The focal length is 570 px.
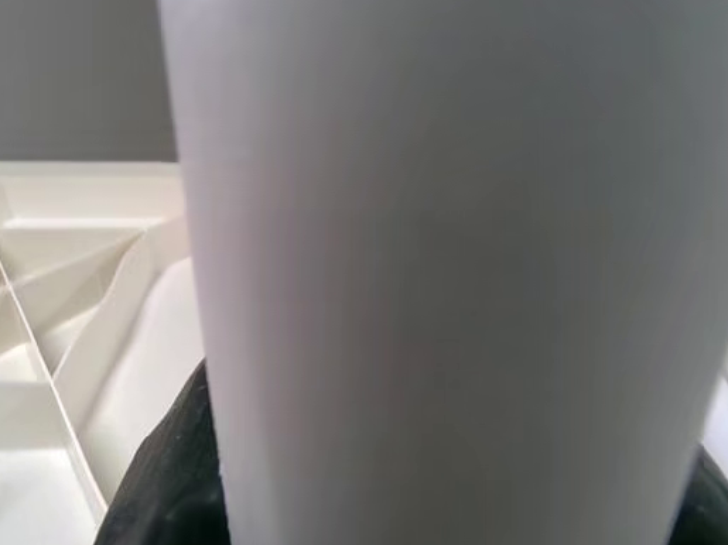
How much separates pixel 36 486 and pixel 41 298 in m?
0.131

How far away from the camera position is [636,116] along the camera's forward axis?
0.044 m

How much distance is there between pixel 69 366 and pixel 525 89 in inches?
9.31

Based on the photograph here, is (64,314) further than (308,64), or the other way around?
(64,314)

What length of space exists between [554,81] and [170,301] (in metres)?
0.277

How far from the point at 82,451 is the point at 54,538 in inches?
1.52

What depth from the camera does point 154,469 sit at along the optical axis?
2.37 inches

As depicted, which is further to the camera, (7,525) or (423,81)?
(7,525)

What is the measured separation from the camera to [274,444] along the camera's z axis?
56mm

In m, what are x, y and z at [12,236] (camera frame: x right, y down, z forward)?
(-0.214, -0.022, 0.339)

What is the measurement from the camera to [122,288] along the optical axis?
29.8 centimetres

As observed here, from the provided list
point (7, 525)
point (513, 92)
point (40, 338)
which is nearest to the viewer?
point (513, 92)

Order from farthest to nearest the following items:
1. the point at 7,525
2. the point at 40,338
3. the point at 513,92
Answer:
the point at 40,338
the point at 7,525
the point at 513,92

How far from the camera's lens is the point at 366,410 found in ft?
0.170

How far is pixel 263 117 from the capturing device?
0.045m

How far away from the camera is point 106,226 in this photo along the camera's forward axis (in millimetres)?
359

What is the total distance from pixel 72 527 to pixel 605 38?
0.568 ft

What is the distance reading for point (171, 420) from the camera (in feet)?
0.220

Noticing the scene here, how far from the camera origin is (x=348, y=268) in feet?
0.156

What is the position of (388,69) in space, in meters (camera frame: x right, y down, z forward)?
(0.002, -0.015, 0.042)

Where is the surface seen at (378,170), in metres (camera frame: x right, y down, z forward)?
(0.001, -0.008, 0.045)

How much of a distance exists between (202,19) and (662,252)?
0.044 meters

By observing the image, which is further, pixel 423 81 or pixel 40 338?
pixel 40 338
